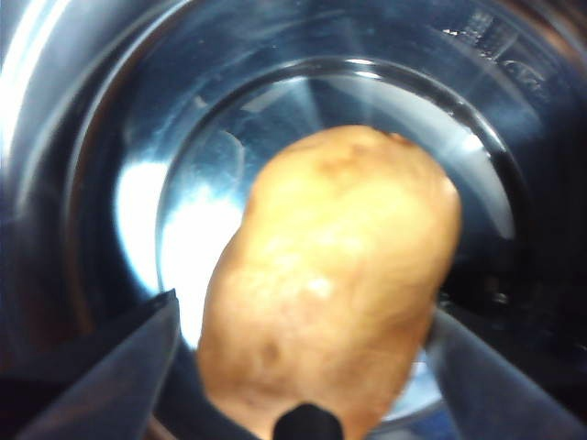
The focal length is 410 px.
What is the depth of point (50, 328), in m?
0.133
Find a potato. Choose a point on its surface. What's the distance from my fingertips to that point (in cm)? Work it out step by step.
Where the fingertips would meet: pixel (300, 298), depth: about 13.4 cm
Potato: pixel (328, 275), depth: about 8.8 cm
Forward = object depth - fingertip depth = 8.8 - 13.4 = -4.6 cm
Right of the fingertips: about 0.6 cm
Down from the fingertips: about -1.4 cm
Straight-line distance = sqrt(forward^2 + right^2 + down^2) = sqrt((-4.6)^2 + 0.6^2 + (-1.4)^2) = 4.8 cm
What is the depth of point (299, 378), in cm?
8.7
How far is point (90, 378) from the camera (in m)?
0.082
